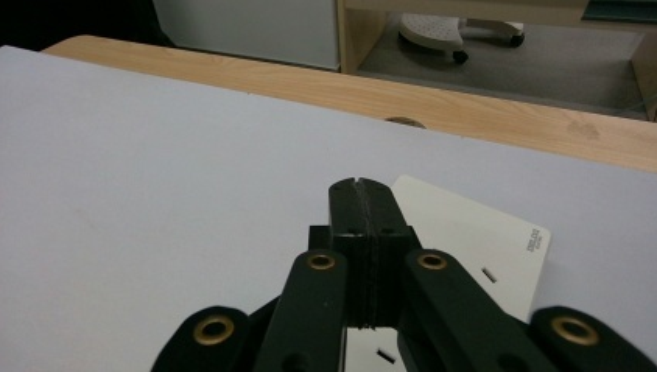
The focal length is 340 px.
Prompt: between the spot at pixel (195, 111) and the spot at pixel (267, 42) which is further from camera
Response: The spot at pixel (267, 42), it's more distant.

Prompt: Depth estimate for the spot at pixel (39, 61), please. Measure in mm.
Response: 423mm from the camera.

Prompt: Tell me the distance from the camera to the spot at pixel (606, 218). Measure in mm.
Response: The spot at pixel (606, 218) sits about 204mm away.

